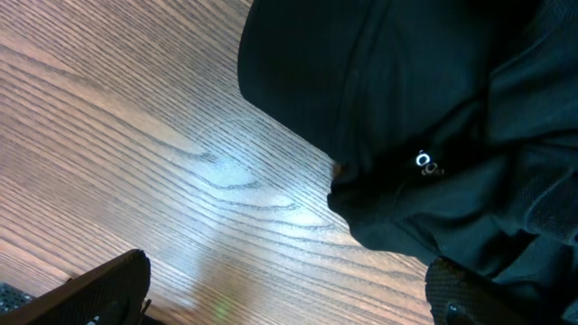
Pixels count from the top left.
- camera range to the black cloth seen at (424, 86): 15 cm
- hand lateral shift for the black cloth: Right by 7 cm
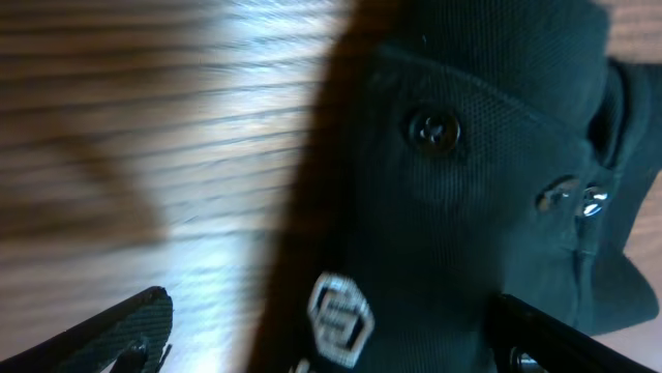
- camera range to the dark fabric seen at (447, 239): 9 cm
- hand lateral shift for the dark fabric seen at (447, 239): Right by 3 cm
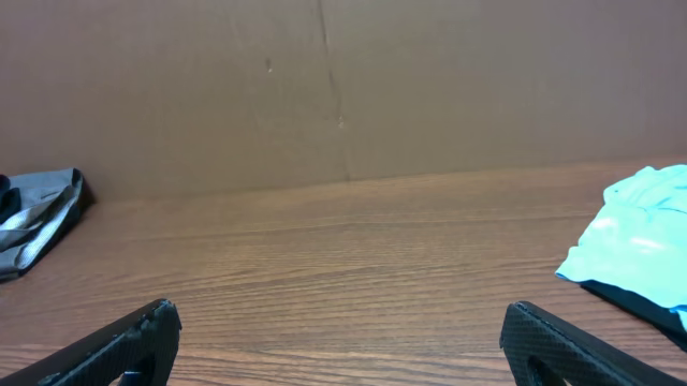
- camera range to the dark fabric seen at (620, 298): 30 cm
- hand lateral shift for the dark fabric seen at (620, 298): Right by 24 cm
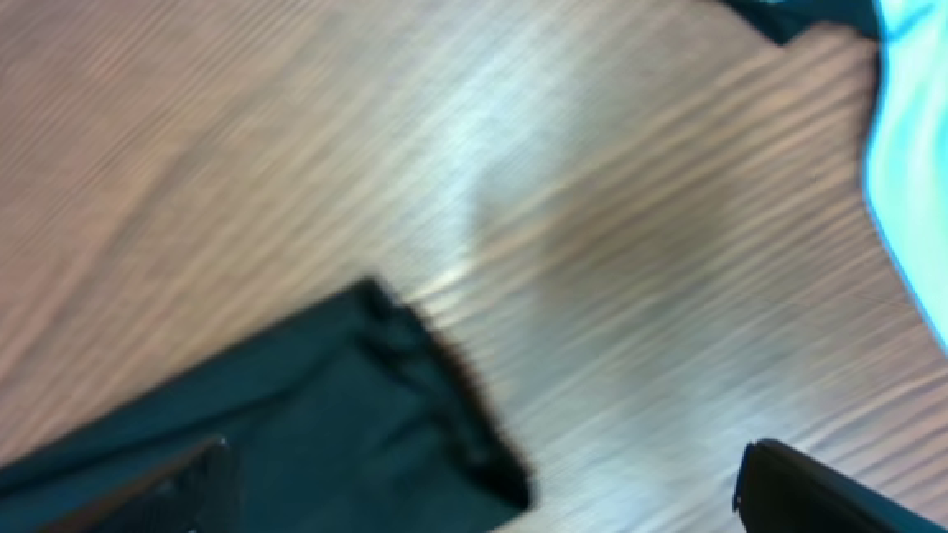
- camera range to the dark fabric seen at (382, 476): 28 cm
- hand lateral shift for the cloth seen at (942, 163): Right by 18 cm
